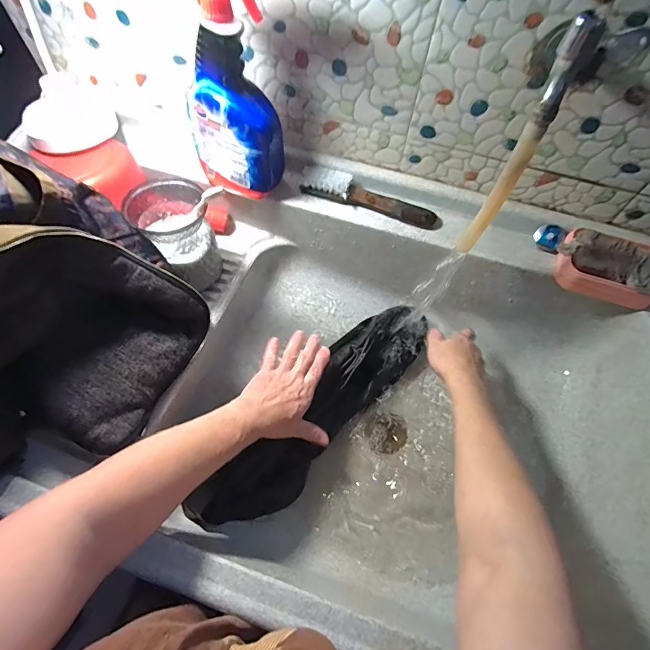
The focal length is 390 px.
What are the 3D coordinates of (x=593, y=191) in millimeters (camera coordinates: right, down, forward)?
(349, -174, 511)

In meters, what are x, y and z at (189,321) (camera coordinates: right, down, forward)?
(-0.172, -0.004, 0.502)

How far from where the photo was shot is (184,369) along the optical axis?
49.9cm

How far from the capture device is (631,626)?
39.6cm

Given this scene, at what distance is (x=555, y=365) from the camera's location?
624 millimetres

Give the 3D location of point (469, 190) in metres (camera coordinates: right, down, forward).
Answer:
(0.207, -0.193, 0.566)

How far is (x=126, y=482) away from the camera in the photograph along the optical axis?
0.308 metres

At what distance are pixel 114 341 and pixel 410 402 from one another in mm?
432

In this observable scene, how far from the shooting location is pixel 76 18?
0.532 meters

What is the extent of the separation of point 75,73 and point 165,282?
0.417 metres

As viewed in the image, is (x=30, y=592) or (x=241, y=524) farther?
(x=241, y=524)

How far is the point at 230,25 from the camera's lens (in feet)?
1.368

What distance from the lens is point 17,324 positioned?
0.386 meters

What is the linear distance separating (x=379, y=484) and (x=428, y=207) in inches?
16.11

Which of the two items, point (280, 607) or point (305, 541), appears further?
point (305, 541)

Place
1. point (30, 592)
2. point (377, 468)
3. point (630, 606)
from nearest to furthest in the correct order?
point (30, 592) < point (630, 606) < point (377, 468)

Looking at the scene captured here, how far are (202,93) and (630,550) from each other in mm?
710

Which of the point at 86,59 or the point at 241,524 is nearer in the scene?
the point at 241,524

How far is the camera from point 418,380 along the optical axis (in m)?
0.657

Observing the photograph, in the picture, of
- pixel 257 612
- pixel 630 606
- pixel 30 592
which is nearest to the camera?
pixel 30 592

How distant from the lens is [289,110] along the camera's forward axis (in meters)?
0.549

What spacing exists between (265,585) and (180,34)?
64.6cm

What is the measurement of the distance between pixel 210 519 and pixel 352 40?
588mm
